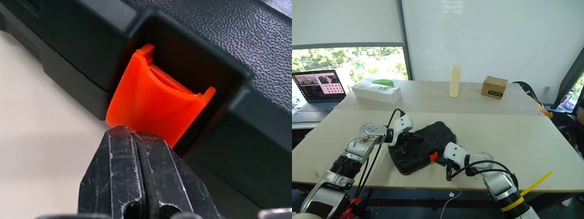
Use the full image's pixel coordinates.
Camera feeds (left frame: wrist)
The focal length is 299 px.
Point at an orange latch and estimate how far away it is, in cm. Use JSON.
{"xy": [154, 105], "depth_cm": 9.2}
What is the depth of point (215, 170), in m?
0.098
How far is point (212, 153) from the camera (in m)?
0.095
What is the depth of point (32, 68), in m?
0.156
